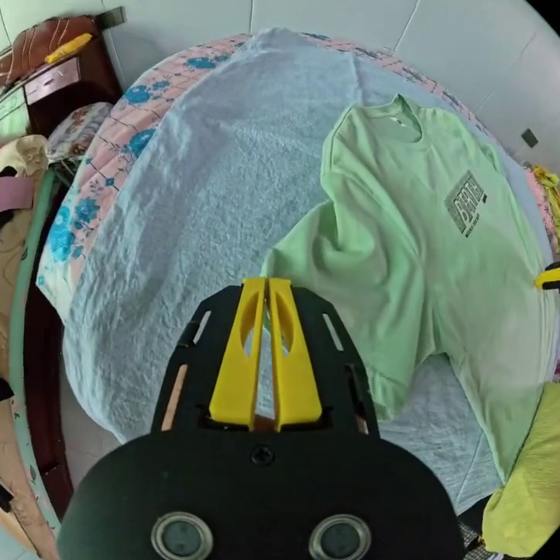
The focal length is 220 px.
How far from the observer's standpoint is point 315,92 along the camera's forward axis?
1.268ft

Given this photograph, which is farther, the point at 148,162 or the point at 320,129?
the point at 320,129

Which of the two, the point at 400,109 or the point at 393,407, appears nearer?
the point at 393,407

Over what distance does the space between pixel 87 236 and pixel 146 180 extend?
121mm

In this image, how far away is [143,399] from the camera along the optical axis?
0.632ft

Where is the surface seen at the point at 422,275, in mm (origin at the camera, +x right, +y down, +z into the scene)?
(213, -8, 289)

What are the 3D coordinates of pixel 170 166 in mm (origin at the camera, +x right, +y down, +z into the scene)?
(-151, -161, 259)

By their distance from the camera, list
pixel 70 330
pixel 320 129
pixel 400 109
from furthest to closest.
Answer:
pixel 400 109 → pixel 320 129 → pixel 70 330

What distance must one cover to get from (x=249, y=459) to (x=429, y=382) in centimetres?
32.9

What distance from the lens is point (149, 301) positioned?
22.1 cm

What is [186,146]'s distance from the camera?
270mm

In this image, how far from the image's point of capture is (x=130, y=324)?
0.677ft

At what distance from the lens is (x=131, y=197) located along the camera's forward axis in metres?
0.235

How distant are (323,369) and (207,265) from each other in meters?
0.209

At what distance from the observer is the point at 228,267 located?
25.5 cm

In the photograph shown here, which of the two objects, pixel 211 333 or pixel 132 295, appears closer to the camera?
pixel 211 333

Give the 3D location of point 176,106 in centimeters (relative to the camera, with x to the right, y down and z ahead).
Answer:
(-16.6, -29.0, 27.0)

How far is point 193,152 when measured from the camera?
274 millimetres

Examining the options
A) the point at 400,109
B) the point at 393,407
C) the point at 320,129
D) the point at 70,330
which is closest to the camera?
the point at 70,330

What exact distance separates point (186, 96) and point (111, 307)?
1.186 feet

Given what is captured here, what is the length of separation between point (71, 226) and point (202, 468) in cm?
38.0

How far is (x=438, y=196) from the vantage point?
1.156ft

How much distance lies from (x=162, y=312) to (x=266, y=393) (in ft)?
0.493
